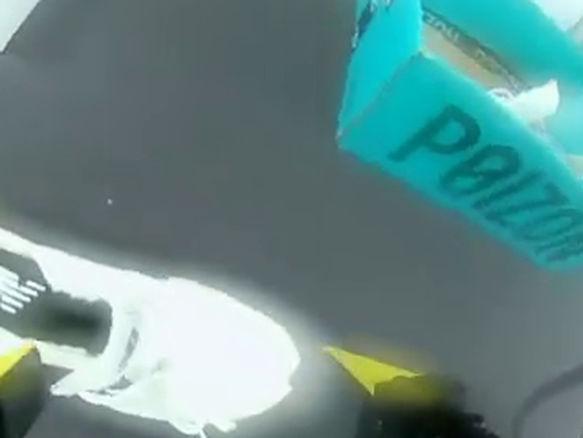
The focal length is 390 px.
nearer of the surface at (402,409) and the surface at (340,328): the surface at (402,409)
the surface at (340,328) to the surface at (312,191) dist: 13 cm
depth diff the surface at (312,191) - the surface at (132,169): 6 cm
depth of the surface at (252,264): 33 cm
